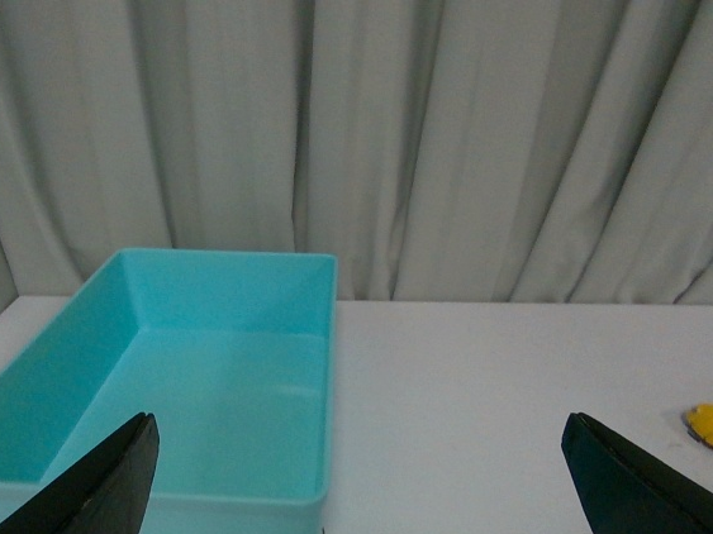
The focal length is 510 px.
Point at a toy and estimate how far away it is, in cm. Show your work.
Position in the image: (699, 423)
Endpoints: (697, 404), (697, 440)
Size in the image = 440 - 404 = 36 px
Actual size ≈ 3.3 cm
Depth = focal length · actual size / size in the image = 510 · 3.3 / 36 = 46.8 cm
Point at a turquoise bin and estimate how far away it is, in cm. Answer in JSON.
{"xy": [234, 418], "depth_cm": 46.5}
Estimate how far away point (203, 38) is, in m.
0.502
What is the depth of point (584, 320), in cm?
63.4
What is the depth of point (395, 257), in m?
0.639
